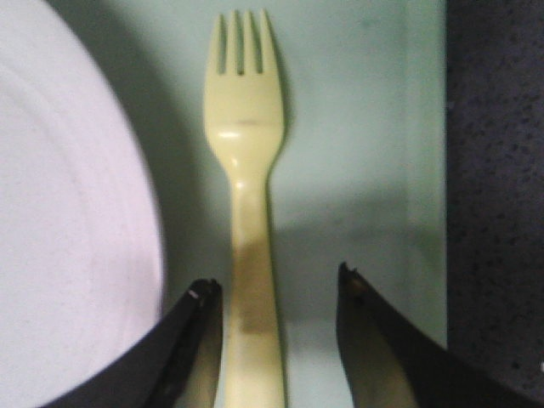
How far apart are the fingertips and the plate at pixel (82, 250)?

~8.4cm

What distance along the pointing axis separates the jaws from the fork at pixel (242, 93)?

~4.7cm

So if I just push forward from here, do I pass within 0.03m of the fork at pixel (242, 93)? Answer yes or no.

No

